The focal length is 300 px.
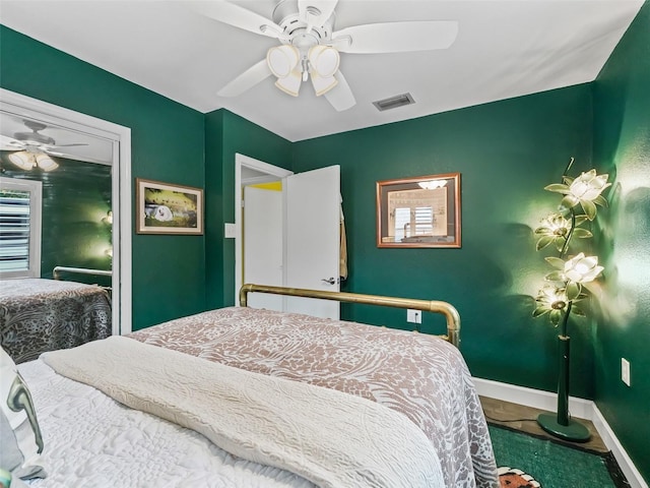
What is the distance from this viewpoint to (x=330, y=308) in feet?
9.77

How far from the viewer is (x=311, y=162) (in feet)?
11.1

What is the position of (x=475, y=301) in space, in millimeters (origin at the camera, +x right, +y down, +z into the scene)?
(1290, 491, 2555)

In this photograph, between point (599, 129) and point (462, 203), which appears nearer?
point (599, 129)

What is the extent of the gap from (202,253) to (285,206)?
1.04 metres

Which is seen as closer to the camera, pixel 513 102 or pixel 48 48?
pixel 48 48

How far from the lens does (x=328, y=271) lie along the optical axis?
2.96m

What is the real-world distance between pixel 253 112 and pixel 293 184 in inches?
32.5

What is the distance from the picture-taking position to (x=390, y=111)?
2676 mm

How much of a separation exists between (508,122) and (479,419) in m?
2.27

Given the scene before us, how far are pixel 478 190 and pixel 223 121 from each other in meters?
2.29

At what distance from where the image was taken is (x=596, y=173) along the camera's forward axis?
80.8 inches

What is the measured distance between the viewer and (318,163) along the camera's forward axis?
11.0ft

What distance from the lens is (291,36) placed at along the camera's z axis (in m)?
1.39

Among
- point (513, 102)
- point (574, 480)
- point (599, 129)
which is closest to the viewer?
point (574, 480)

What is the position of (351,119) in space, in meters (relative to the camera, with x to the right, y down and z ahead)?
(0.26, -1.19, 2.87)

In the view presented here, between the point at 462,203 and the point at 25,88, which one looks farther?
the point at 462,203

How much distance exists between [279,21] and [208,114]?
5.23 ft

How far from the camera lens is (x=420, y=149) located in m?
2.79

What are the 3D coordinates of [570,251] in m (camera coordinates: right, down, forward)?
(1.84, 0.06, 2.24)

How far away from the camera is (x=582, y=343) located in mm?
2213

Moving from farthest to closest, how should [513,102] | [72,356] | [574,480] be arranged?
1. [513,102]
2. [574,480]
3. [72,356]

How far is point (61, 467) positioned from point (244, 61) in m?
2.11
